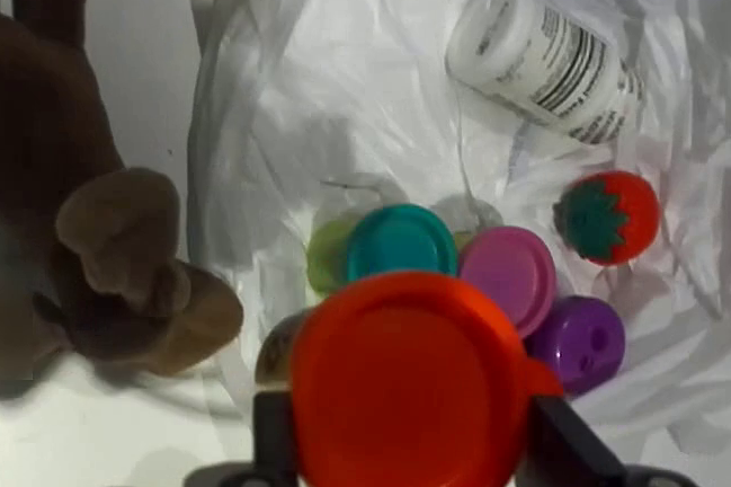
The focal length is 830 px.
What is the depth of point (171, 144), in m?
0.34
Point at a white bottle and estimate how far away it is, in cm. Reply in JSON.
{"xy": [549, 60], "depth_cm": 35.2}
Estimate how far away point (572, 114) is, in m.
0.37
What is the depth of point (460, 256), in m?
0.34
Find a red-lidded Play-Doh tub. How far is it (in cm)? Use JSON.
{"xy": [410, 406], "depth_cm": 15.9}
